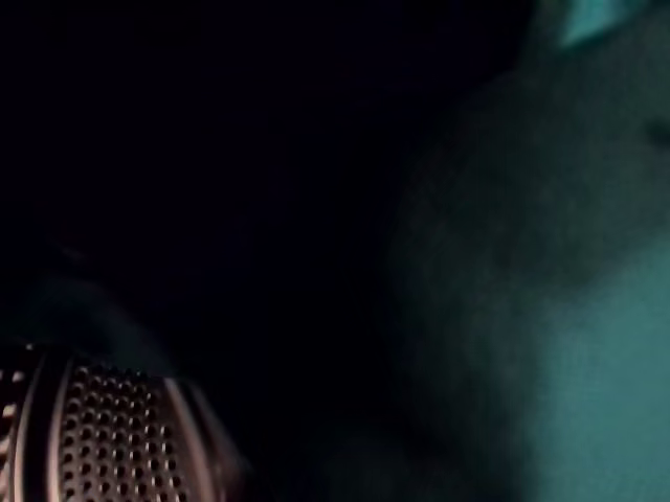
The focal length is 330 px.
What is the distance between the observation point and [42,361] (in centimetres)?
12.4

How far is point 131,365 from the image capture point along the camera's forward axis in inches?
4.46

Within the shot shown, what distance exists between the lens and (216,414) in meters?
0.14
